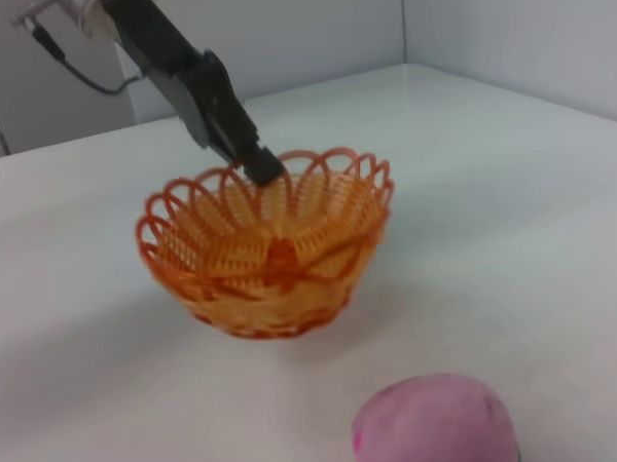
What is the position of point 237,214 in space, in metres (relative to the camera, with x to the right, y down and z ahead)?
(-0.046, -0.011, 0.399)

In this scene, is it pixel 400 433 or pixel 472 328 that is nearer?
pixel 400 433

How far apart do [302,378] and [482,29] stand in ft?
1.74

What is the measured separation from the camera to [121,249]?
1.584 ft

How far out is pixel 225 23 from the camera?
0.77 m

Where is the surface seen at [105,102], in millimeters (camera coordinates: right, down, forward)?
(-340, -216, 1055)

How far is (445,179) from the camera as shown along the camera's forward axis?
1.684 ft

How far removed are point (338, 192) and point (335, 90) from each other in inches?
17.19

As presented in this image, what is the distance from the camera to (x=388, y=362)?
324mm

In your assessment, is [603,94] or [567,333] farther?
[603,94]

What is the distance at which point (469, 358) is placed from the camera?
0.32 metres

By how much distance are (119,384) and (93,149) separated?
445mm

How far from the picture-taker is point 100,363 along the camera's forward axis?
36.0 centimetres

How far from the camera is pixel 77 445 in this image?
0.30 metres

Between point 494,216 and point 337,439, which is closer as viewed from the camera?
point 337,439

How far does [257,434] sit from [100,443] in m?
0.08

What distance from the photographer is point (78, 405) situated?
0.33 meters

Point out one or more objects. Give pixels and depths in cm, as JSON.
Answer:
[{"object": "basket", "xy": [268, 248], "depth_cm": 39.1}, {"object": "peach", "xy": [436, 428], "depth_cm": 21.5}]
